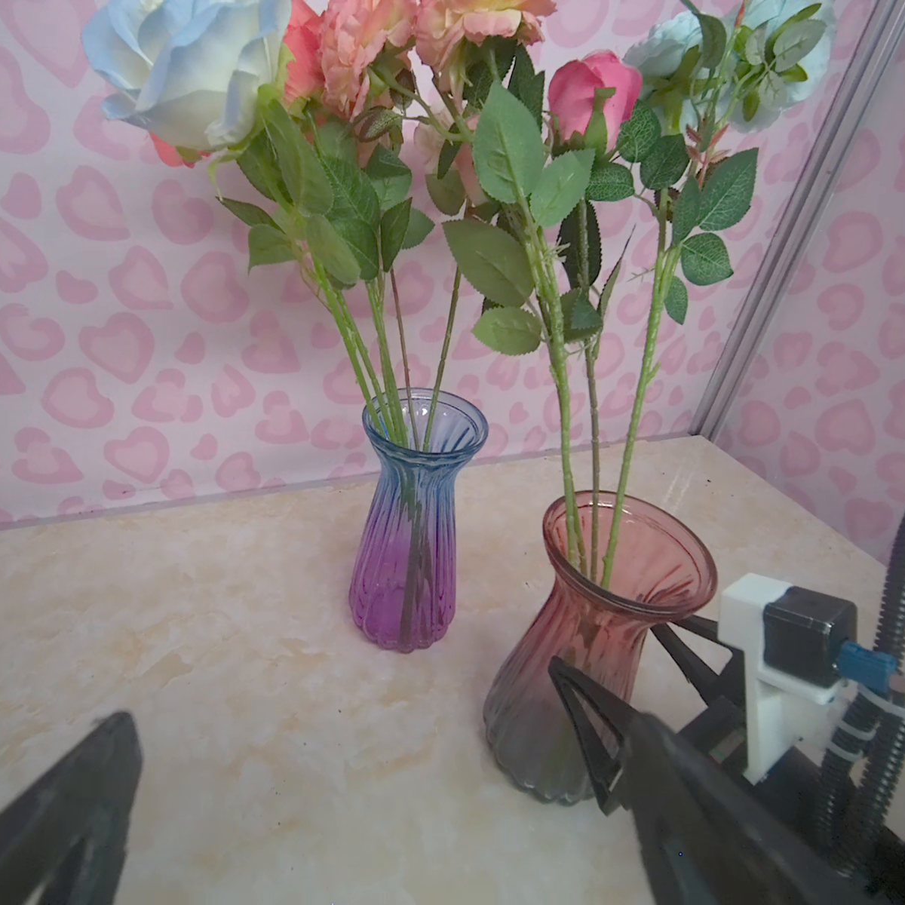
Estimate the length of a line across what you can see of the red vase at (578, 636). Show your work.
Real span ≈ 21.7 cm
Opposite edges: (499, 766), (657, 508)
Apparent span = √((657 − 499)² + (766 − 508)²) = 303 px
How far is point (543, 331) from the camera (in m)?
0.305
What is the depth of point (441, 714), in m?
0.443
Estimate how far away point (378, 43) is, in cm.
28.3
